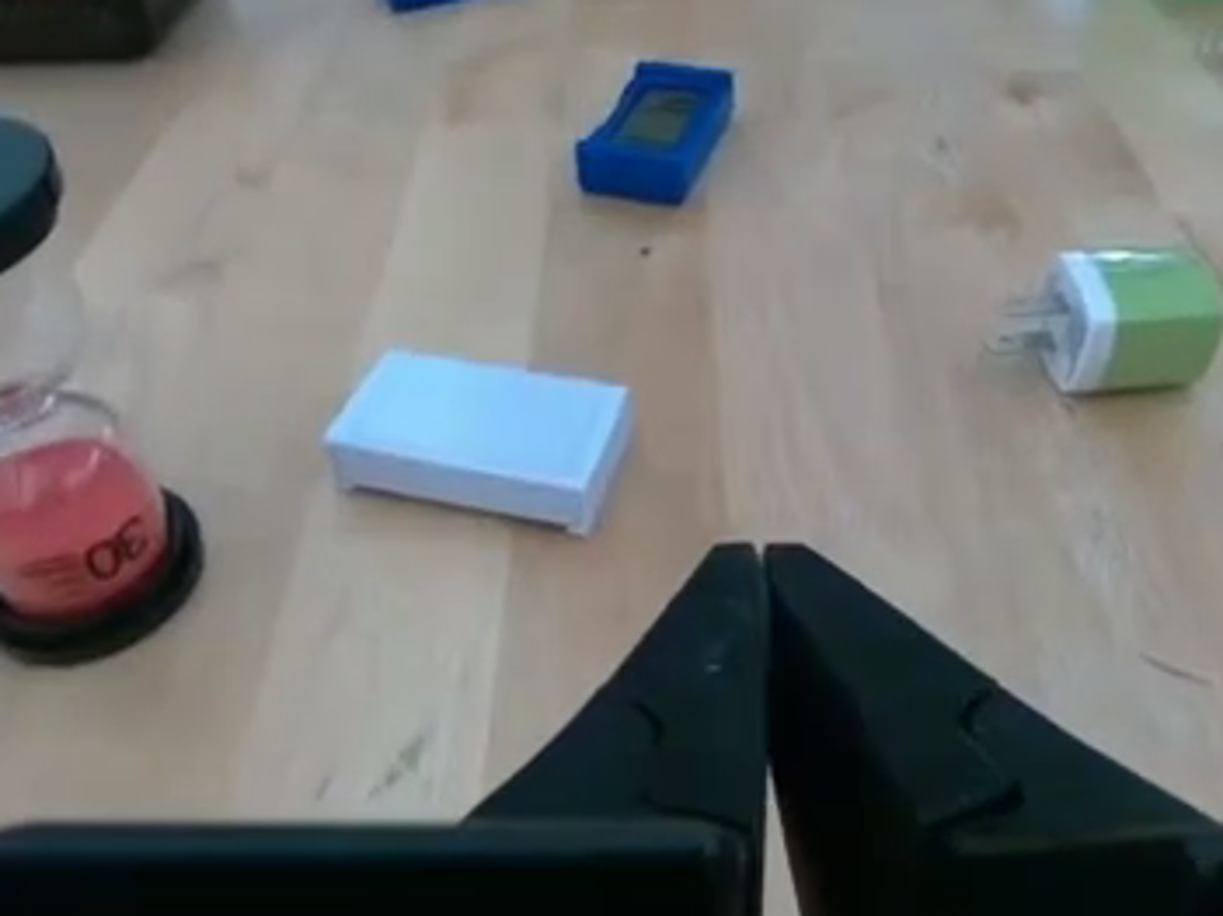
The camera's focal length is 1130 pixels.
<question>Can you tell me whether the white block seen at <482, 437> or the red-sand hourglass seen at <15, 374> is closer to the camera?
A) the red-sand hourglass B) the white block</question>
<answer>A</answer>
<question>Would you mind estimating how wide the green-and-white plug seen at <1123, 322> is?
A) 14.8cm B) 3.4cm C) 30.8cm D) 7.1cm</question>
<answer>B</answer>
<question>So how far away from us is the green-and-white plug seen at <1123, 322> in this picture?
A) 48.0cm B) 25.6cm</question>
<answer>B</answer>
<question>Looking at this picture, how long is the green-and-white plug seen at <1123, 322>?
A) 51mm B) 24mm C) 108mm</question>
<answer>A</answer>
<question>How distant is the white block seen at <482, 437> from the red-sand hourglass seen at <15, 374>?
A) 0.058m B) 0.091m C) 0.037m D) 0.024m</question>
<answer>B</answer>
